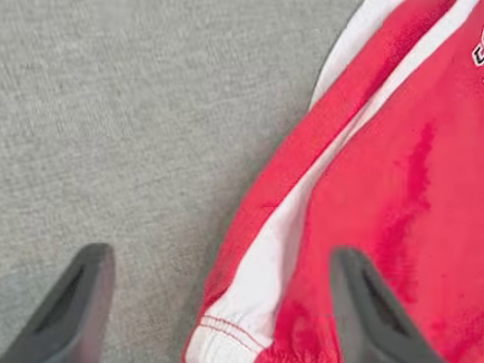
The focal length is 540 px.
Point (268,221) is 3.1 cm above the table.
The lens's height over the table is 20.9 cm.
